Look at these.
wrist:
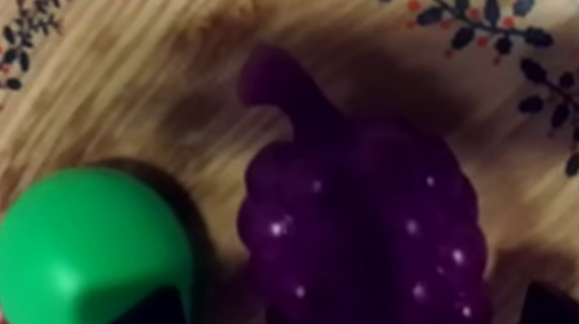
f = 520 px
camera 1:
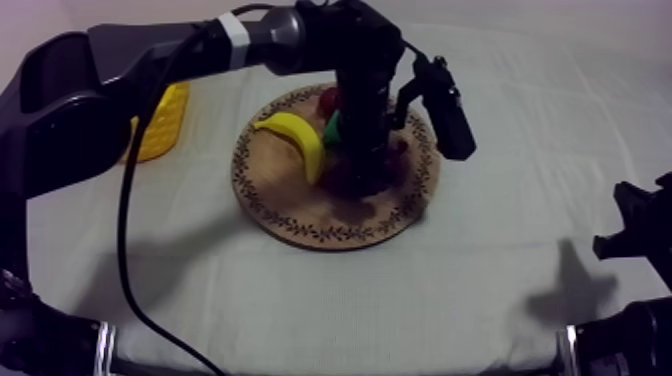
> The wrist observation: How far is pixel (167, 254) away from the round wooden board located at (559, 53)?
13.2 centimetres
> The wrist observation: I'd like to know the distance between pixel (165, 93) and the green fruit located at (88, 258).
6.5 centimetres
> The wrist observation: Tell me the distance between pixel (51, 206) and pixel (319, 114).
8.2 centimetres
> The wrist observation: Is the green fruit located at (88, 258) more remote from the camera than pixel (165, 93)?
no
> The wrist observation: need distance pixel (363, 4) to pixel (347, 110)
3.4 centimetres
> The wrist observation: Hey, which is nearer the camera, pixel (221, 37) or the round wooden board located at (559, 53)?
the round wooden board located at (559, 53)
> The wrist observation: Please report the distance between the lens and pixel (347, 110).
16.2 centimetres
